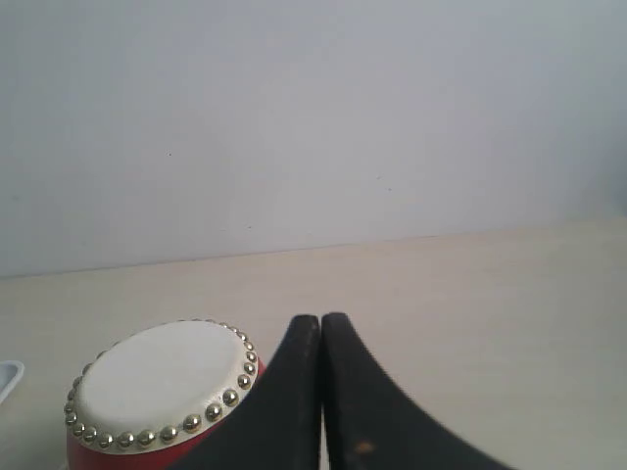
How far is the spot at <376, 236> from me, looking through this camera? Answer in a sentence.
Measured from the camera, the spot at <376, 236> is 0.724 m away.

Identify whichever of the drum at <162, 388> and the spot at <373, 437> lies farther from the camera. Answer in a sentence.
For the drum at <162, 388> versus the spot at <373, 437>, the deeper object is the drum at <162, 388>.

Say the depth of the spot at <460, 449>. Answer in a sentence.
From the lens, the spot at <460, 449> is about 0.064 m away.

